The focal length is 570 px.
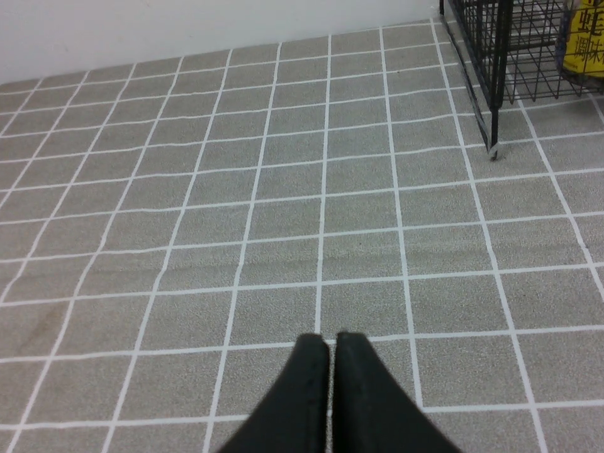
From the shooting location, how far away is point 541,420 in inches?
9.96

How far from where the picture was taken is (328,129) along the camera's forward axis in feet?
1.52

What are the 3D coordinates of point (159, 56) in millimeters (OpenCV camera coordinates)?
(-150, -179, 607)

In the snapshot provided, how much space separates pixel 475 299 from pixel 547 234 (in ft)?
0.22

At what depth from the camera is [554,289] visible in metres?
0.31

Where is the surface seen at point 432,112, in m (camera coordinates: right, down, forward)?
(0.105, -0.092, 0.455)

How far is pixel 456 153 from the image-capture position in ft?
1.34

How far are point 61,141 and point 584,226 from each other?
0.43 metres

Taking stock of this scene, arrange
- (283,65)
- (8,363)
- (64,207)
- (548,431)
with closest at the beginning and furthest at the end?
1. (548,431)
2. (8,363)
3. (64,207)
4. (283,65)

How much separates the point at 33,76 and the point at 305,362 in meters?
0.62

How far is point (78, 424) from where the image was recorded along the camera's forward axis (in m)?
0.29

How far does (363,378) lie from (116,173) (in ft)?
1.34

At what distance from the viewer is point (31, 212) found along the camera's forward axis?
1.447ft

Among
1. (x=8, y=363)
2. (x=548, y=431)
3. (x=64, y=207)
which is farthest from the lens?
(x=64, y=207)

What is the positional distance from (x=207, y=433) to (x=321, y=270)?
0.381 feet

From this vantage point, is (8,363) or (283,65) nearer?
(8,363)

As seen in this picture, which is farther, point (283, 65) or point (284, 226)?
point (283, 65)

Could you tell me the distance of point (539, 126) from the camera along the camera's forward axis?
0.41 m

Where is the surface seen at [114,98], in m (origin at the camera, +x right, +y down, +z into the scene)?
(-0.182, -0.125, 0.561)

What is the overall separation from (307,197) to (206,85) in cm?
21.3

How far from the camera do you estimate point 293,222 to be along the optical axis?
0.38m

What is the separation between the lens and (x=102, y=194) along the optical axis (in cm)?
44.4

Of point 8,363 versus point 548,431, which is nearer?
point 548,431
